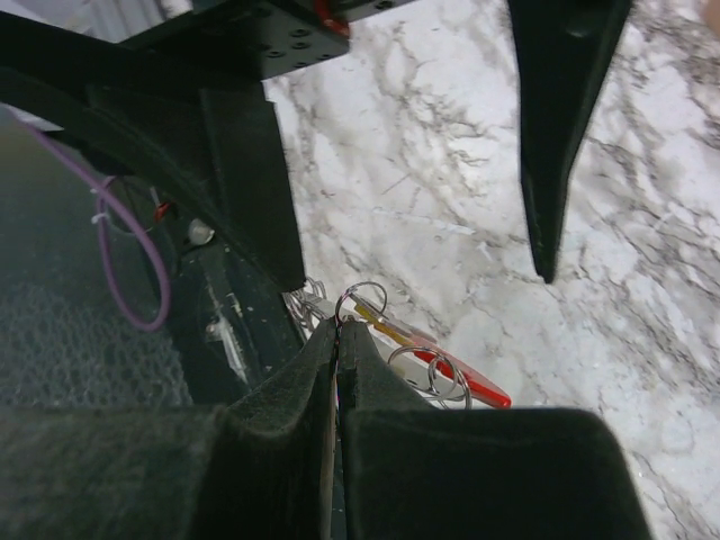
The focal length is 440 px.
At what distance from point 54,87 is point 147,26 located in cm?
53.4

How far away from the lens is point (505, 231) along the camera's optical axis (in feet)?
1.22

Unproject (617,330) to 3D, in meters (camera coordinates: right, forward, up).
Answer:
(0.194, 0.334, -0.044)

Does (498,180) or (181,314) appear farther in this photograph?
(181,314)

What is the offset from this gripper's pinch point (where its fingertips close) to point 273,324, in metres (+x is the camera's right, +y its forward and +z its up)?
(-0.076, 0.268, -0.031)

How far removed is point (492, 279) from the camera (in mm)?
367

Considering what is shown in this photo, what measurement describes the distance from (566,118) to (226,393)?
39.5cm

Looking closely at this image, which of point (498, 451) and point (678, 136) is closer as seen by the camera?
point (498, 451)

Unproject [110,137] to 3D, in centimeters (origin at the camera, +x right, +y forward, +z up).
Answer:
(-6.6, 11.6, 3.5)

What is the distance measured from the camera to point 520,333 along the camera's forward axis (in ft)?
1.16

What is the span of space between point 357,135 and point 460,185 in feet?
0.37

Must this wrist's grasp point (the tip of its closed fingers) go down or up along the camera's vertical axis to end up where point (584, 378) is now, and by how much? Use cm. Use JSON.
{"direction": "down", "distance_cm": 6.3}

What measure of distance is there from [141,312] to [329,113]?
281 millimetres

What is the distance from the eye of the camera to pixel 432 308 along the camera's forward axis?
0.38 metres

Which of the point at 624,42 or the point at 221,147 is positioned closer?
the point at 221,147

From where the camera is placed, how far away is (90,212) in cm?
50.2

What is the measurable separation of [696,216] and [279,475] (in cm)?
39.0

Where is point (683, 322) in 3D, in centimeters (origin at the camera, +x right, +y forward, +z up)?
(23.7, 32.3, -3.7)

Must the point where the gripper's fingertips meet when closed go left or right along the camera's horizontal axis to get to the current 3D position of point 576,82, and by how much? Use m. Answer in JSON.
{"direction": "right", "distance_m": 0.049}

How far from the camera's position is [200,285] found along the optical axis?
444 millimetres

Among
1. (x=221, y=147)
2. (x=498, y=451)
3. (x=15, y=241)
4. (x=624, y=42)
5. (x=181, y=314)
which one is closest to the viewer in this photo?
(x=498, y=451)

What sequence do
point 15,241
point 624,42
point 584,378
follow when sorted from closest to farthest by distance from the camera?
point 584,378, point 624,42, point 15,241

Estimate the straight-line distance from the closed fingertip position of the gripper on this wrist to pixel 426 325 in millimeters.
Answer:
236

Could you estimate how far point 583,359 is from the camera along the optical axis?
1.108ft

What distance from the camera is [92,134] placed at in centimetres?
11.5

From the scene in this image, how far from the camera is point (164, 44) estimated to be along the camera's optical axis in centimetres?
12.3

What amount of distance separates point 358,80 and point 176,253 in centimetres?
25.5
